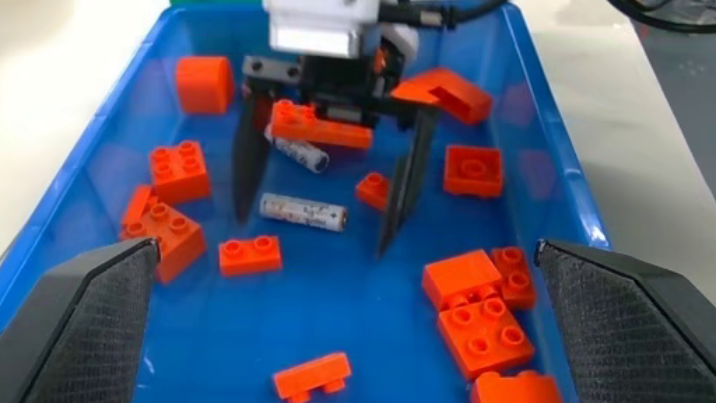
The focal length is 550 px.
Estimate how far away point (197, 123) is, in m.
0.363
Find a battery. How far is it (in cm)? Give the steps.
Pixel: (305, 211)
Endpoints: (259, 204), (346, 220)
Size in the image = √((346 − 259)² + (220 − 204)²) = 88 px
True size ≈ 4.6 cm
Depth = focal length × true size / size in the image = 550 × 4.6 / 88 = 28.8 cm
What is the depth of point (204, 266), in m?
0.277
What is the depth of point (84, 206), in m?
0.255
